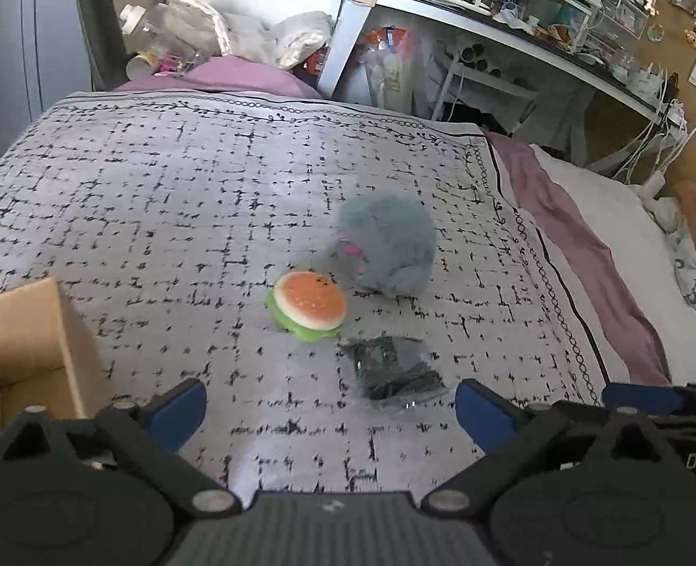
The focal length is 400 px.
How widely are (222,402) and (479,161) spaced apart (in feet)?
1.81

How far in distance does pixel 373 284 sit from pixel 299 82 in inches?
21.52

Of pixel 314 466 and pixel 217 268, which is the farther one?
pixel 217 268

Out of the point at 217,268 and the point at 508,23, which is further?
the point at 508,23

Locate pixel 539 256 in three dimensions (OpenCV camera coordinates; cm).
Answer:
(25.5, -3.5, 49.4)

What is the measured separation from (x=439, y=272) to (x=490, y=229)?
142 mm

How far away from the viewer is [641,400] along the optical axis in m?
0.18

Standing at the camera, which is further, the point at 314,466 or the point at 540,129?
the point at 540,129

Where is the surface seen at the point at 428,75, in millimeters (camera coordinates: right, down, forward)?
(230, -578, 1003)

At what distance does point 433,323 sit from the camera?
35.6cm

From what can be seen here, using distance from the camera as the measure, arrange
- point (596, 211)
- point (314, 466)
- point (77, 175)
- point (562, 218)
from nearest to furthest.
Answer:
point (314, 466) < point (77, 175) < point (562, 218) < point (596, 211)

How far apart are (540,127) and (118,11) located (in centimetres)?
131.3

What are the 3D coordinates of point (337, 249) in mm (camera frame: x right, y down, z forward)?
(-9, -31, 380)

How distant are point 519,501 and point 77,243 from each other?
415 mm

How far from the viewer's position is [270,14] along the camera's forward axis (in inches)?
35.84

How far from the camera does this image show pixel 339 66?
29.56 inches

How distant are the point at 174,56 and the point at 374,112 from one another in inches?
19.09

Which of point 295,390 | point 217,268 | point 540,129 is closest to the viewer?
point 295,390

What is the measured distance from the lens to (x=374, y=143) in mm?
567

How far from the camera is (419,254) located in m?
0.34

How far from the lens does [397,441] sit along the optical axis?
0.893ft

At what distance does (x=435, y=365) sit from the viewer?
12.78 inches

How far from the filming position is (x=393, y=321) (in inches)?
13.66
